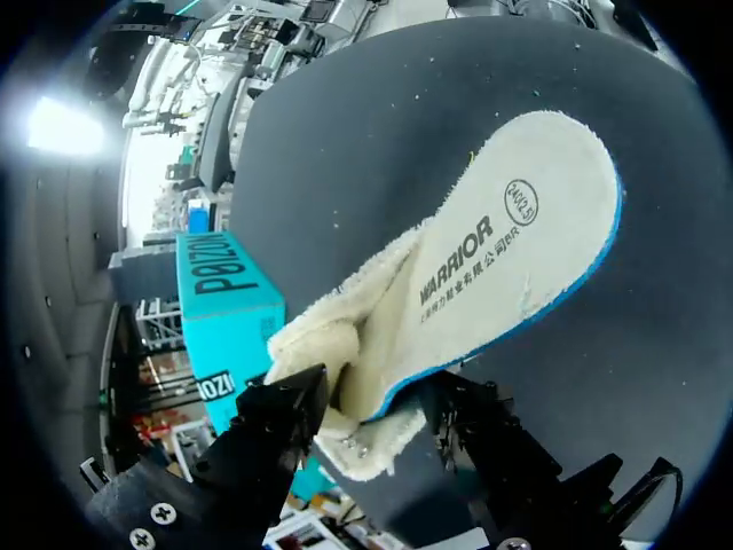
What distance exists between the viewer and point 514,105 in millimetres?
106

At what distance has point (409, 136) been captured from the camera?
0.17 meters

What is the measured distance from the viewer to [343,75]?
8.33 inches

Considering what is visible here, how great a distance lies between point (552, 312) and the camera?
11.3cm

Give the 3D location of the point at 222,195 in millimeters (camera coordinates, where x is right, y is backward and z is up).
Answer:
(-774, -1016, 444)

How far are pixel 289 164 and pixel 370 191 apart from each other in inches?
7.12

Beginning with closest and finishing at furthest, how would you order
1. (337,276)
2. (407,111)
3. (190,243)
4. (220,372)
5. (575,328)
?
(575,328) < (407,111) < (337,276) < (220,372) < (190,243)

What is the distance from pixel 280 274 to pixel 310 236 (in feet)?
0.35

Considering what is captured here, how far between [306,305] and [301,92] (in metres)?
0.32

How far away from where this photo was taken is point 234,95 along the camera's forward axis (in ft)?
2.42

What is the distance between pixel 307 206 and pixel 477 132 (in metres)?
0.21

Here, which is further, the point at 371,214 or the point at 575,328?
the point at 371,214

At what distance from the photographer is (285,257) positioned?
32.6 cm

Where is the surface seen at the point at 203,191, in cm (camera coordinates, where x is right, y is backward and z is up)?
(-114.2, -125.2, 60.2)

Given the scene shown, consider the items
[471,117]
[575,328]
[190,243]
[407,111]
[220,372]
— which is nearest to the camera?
[575,328]

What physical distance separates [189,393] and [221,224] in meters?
1.61

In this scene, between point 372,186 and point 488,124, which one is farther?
point 372,186

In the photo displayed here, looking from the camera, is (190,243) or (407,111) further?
(190,243)

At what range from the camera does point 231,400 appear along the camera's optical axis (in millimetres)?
321

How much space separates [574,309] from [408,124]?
0.588 feet

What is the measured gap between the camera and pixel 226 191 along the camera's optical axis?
3.353 feet

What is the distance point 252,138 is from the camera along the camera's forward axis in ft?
1.41

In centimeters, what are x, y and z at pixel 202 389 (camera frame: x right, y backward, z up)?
(-25.8, -27.2, -16.2)
